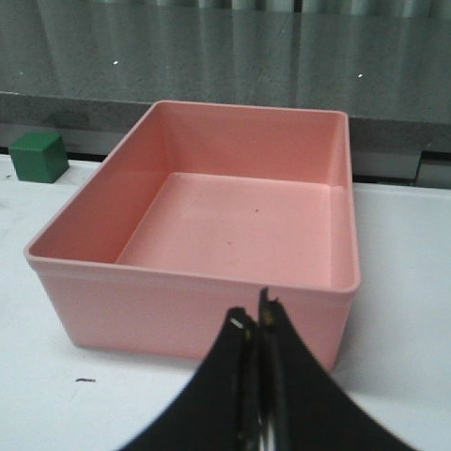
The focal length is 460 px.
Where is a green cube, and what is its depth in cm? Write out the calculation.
Position in the image: (38, 155)
Edge pixels: (31, 132), (46, 182)
Apparent span = √((46 - 31)² + (182 - 132)²) = 52 px
Physical span ≈ 7.0 cm
Depth = focal length · physical span / apparent span = 460 · 7.0 / 52 = 61.9 cm
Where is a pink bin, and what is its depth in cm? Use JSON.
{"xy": [218, 202], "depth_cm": 57.0}
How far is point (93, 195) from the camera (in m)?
0.426
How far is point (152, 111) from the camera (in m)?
0.560
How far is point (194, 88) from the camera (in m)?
0.645
